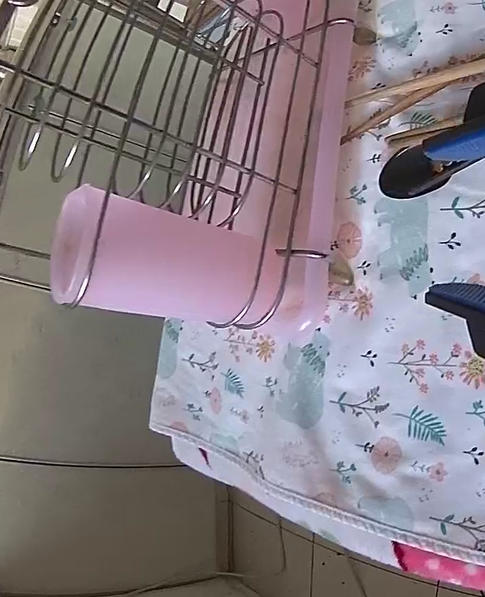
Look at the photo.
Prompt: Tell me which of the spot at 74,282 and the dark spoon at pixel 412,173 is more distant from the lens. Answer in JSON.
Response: {"estimate": "dark spoon at pixel 412,173"}

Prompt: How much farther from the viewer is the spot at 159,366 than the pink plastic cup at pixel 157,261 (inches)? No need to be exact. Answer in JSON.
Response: {"estimate_in": 7}

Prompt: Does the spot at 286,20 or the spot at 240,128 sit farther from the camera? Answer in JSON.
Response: {"estimate": "spot at 240,128"}

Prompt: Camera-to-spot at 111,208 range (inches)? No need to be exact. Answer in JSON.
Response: {"estimate_in": 7}

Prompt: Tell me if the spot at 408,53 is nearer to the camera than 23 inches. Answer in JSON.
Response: {"estimate": true}

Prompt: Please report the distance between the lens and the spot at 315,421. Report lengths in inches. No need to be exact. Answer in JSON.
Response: {"estimate_in": 11}

